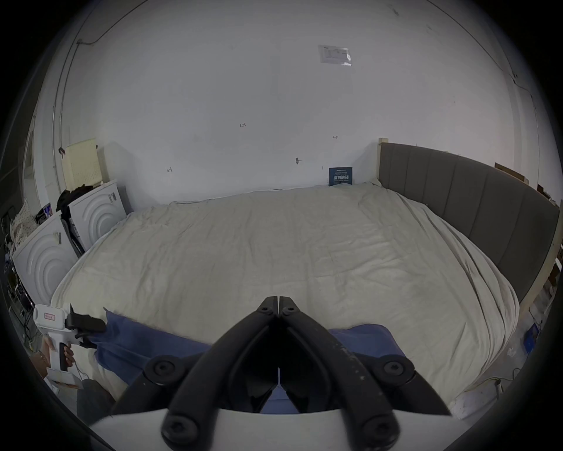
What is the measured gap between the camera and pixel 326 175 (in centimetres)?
111.7

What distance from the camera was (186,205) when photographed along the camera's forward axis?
99.6cm

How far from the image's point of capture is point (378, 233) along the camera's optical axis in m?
0.505

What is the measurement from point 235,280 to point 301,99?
3.615 ft

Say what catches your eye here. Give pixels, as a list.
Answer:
- shirt [137,338]
- grey headboard [474,208]

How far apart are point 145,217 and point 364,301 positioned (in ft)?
4.156

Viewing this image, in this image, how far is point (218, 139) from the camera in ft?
3.249

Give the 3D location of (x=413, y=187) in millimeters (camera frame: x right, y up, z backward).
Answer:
(658, 192, -646)

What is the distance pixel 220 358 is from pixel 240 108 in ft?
3.958

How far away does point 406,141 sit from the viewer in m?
0.958

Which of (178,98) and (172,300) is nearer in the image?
(172,300)

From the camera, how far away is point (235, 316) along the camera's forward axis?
308mm

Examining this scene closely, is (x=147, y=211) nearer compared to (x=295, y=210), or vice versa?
(x=295, y=210)

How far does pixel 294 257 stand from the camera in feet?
1.506

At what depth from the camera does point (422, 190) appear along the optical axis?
58.6cm

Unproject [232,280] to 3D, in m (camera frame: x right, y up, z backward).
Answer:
(-0.125, -0.138, -0.398)

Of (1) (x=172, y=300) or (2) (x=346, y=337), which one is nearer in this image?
(2) (x=346, y=337)

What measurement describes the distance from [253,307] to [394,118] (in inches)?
56.85
